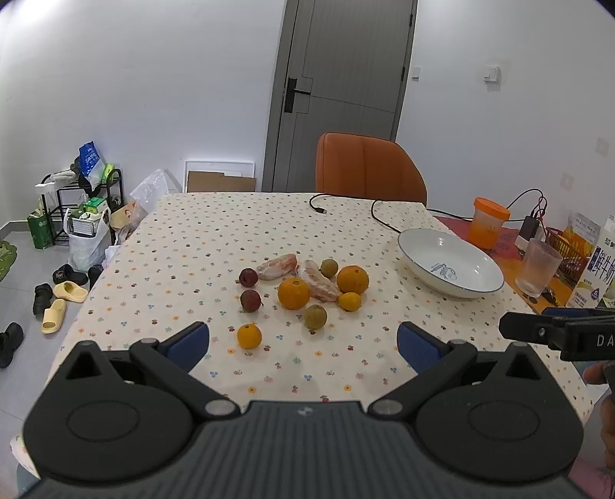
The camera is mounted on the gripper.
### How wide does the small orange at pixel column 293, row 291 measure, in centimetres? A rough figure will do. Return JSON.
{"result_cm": 4}

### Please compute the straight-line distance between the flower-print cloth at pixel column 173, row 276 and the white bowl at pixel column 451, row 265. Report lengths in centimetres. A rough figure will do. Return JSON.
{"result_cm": 47}

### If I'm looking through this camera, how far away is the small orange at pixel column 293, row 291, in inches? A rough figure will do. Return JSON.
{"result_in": 13}

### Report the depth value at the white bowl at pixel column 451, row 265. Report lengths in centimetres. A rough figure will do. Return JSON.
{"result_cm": 49}

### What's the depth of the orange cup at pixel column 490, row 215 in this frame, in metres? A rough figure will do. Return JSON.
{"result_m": 0.57}

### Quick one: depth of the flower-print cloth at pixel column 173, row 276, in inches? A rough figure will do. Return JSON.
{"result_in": 14}

